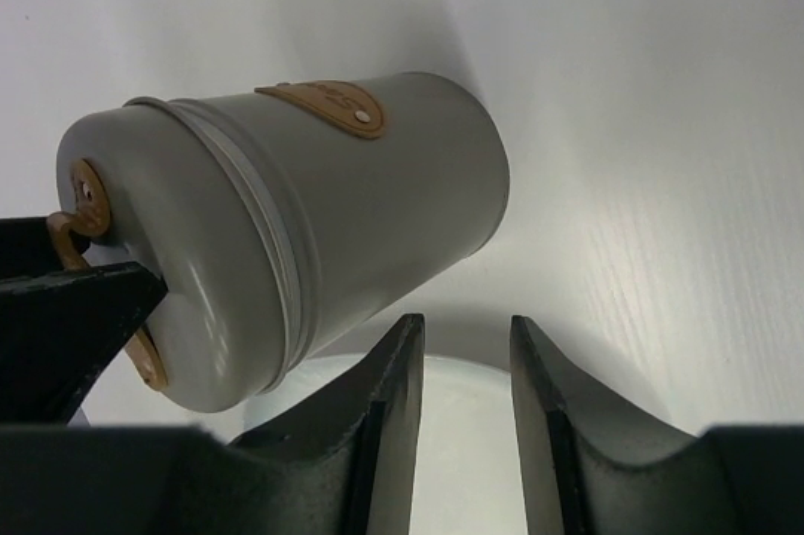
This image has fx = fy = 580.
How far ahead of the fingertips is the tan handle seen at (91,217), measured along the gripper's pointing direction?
Something like 37 mm.
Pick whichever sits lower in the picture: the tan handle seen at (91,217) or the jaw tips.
The jaw tips are lower in the picture.
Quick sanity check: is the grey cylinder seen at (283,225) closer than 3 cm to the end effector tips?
no
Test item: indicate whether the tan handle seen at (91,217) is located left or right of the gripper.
For the tan handle seen at (91,217), it's left.
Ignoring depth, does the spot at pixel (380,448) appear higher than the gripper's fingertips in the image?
No.
